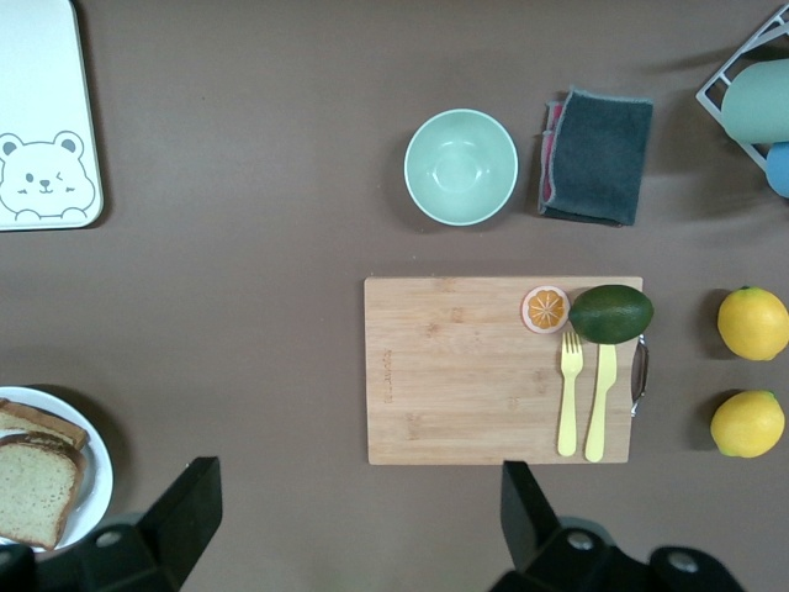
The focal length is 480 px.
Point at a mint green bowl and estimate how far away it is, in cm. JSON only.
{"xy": [461, 157], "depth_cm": 53.9}
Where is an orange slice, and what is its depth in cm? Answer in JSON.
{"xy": [546, 305], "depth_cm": 56.0}
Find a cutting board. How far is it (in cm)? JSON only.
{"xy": [464, 385], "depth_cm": 58.2}
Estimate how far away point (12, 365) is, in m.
0.605
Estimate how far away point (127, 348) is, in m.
0.599
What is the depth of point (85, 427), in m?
0.584
